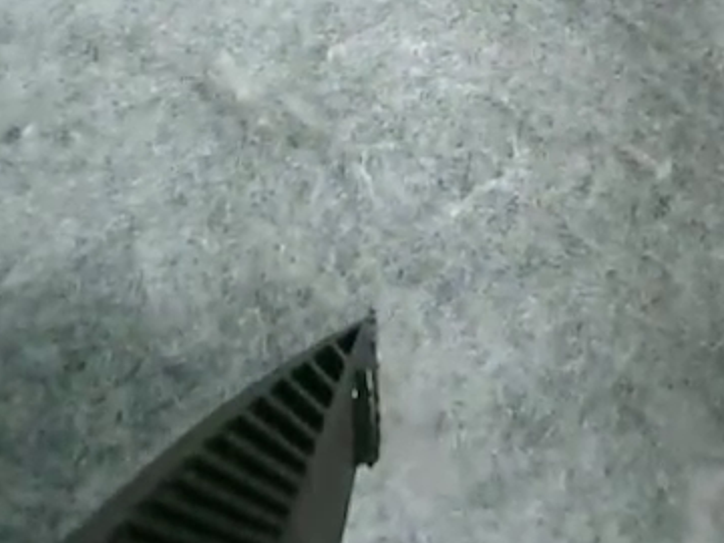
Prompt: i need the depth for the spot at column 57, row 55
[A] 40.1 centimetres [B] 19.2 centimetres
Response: [B]

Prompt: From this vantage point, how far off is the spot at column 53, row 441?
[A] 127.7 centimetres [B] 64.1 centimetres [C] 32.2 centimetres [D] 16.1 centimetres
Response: [D]

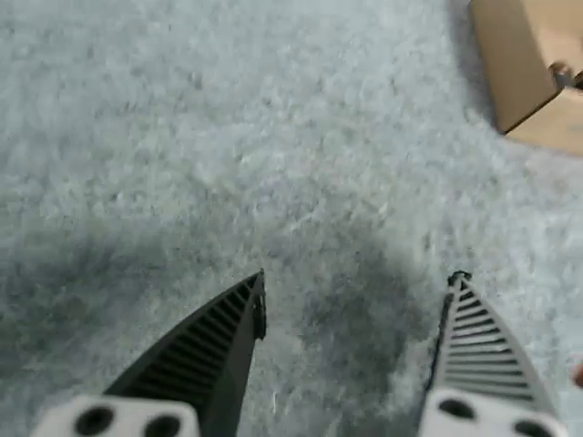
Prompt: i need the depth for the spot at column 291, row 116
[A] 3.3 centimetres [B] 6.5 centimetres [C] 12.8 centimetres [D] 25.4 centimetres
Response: [D]

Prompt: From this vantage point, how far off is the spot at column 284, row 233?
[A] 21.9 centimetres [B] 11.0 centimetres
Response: [A]

